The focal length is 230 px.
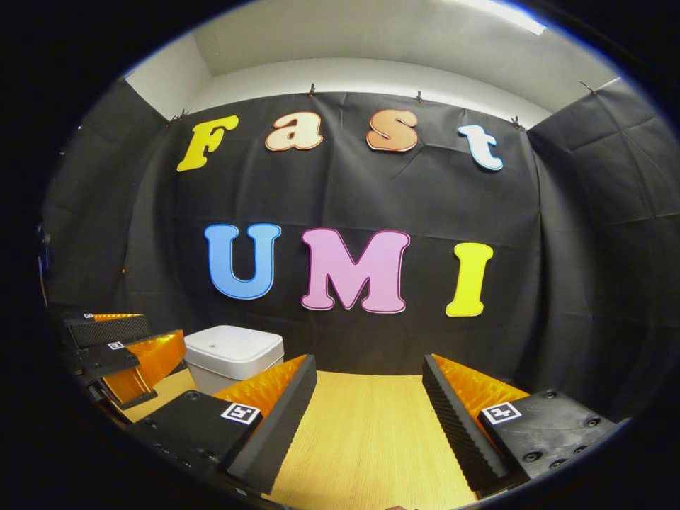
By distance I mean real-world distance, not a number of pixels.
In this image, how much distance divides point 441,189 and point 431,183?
4.4cm

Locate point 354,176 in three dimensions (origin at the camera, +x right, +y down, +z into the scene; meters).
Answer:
(0.045, -0.310, 0.735)

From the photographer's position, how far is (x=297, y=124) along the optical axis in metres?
0.78

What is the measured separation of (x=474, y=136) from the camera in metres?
0.70

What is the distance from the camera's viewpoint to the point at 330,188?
29.24 inches

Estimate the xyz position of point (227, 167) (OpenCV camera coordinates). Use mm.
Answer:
(-466, -403, 778)

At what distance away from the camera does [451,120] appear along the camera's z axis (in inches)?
28.37

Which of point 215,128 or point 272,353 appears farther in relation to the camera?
point 215,128

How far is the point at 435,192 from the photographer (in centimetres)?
71.1

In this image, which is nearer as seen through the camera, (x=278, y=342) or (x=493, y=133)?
(x=278, y=342)

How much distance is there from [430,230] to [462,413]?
71.4 cm

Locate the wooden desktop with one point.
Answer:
[368, 439]

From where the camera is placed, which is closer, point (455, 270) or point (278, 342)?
point (278, 342)

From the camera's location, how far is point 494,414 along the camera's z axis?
48 millimetres

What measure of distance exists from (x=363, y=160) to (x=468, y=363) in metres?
0.98

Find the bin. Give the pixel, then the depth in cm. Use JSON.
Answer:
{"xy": [231, 354], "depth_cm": 35.3}

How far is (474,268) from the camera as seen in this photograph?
2.266 ft

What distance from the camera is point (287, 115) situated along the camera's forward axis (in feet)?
2.57

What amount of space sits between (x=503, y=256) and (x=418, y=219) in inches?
14.81
